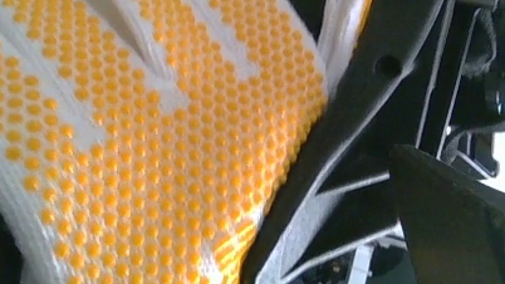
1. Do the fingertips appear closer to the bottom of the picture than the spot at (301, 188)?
no
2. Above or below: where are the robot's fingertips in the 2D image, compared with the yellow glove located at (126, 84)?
below
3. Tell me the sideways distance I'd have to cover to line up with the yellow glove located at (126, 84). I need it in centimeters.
2.5 left
